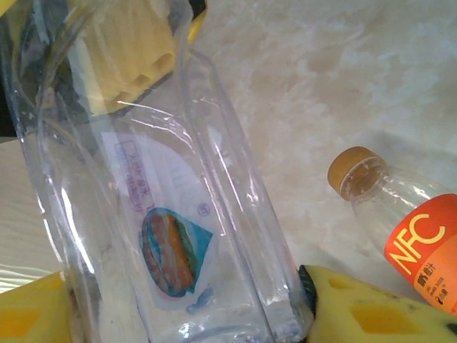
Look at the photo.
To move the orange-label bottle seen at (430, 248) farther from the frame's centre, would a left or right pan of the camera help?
Left
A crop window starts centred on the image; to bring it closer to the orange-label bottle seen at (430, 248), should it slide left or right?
Right
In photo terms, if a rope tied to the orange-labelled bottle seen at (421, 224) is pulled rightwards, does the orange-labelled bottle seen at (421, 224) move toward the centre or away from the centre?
Away from the centre
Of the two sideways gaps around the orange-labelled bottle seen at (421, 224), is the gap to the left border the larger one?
Yes
